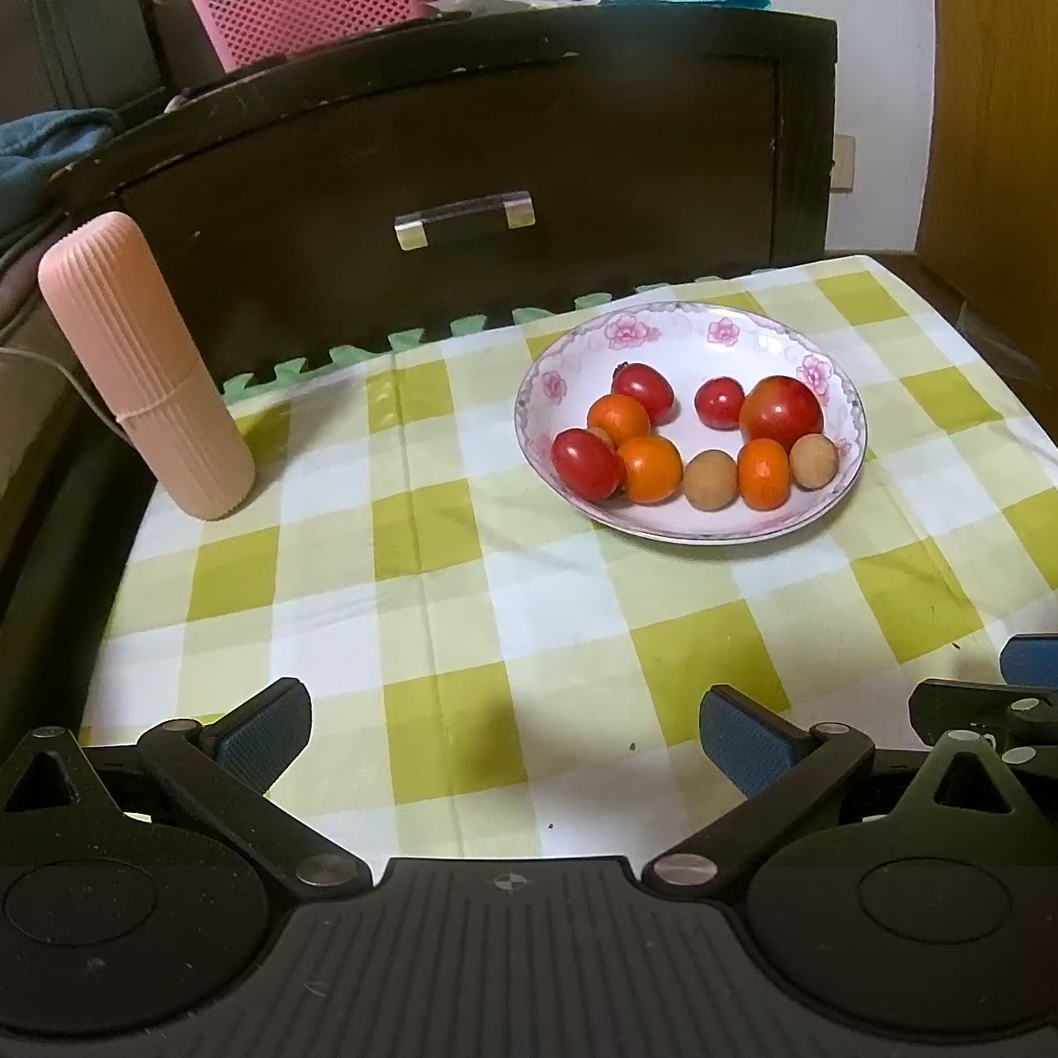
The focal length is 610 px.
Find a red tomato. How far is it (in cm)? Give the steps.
Pixel: (590, 468)
Edges: (558, 436), (614, 492)
Apparent size = sqrt((614 - 558)^2 + (492 - 436)^2) = 79 px
Actual size: about 3.5 cm
Depth = focal length * actual size / apparent size = 610 * 3.5 / 79 = 27.0 cm
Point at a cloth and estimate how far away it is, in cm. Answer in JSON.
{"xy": [509, 666], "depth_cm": 26.3}
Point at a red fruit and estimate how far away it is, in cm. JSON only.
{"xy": [780, 409], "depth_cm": 27.0}
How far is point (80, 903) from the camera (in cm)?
4.5
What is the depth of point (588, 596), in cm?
27.9
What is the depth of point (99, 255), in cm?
20.7
